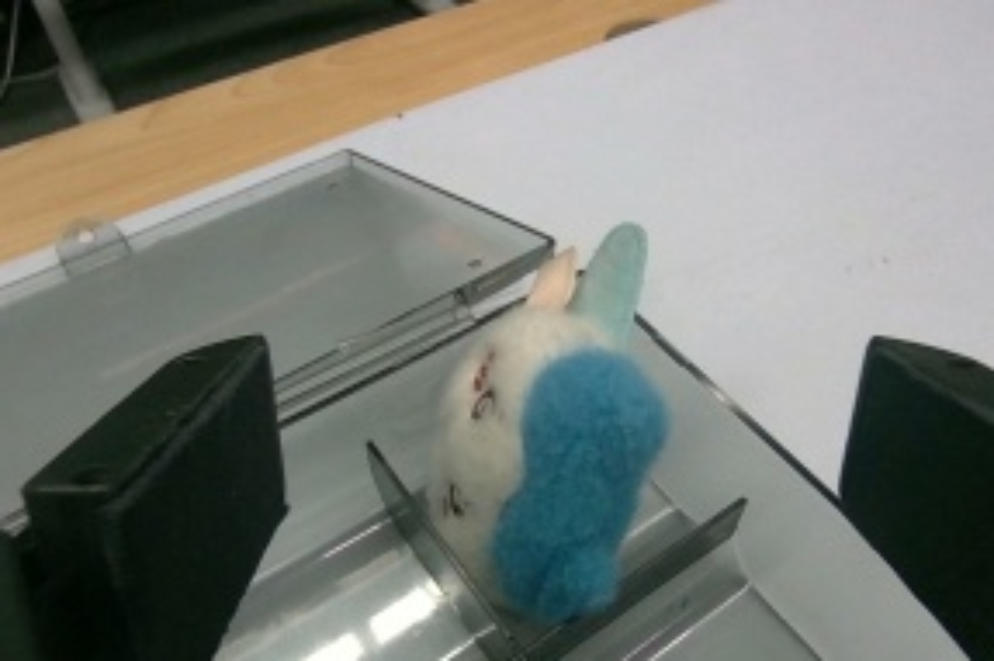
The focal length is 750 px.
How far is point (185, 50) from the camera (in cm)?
159.8
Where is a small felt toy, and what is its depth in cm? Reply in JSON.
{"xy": [552, 437], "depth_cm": 14.1}
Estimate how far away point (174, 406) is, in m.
0.085
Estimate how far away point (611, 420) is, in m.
0.140
